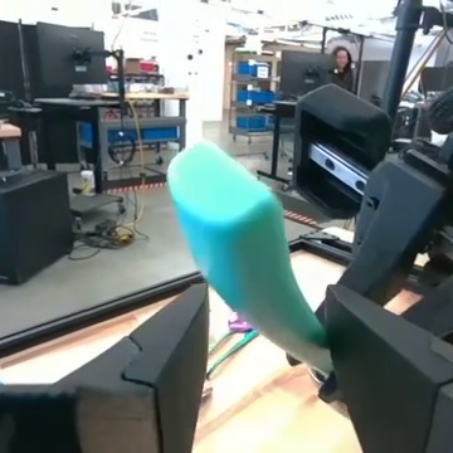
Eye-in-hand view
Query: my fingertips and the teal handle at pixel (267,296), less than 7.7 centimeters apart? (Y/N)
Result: Y.
